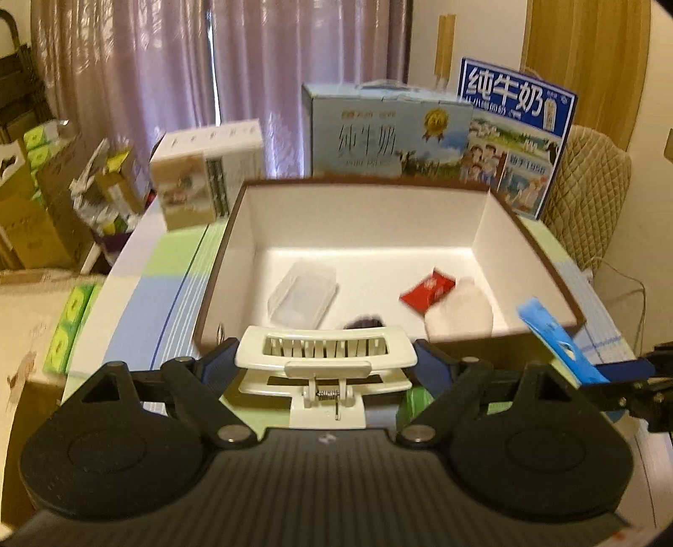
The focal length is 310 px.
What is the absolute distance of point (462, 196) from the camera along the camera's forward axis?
15.90 inches

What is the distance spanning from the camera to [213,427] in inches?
2.39

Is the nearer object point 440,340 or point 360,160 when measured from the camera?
point 440,340

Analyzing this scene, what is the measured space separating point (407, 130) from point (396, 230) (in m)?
0.16

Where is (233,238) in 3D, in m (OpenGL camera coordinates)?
(-0.108, 0.036, -0.319)

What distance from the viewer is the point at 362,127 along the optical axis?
43.5 cm

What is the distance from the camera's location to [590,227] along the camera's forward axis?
27.26 inches

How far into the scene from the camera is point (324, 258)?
1.457ft

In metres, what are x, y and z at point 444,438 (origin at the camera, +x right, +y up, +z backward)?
(0.024, -0.037, -0.060)

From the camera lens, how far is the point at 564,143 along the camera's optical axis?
43.0 cm

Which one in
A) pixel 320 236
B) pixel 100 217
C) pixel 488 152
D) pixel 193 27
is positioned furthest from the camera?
pixel 193 27

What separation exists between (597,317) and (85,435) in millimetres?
577

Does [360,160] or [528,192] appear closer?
[360,160]

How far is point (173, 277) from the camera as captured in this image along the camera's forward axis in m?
0.40

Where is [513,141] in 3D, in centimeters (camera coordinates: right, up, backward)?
(33.1, 24.4, -48.3)

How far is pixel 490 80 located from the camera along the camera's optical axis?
0.43m

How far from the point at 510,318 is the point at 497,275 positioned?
65 millimetres

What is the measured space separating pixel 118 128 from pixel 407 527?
169.1 cm

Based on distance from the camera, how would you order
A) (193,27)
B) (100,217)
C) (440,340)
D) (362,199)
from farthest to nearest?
(193,27) → (100,217) → (362,199) → (440,340)

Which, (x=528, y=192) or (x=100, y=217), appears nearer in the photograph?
(x=528, y=192)

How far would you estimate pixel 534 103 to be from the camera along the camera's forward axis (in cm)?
41.7

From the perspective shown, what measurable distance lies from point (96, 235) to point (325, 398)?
3.536 feet

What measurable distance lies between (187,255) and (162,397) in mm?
398
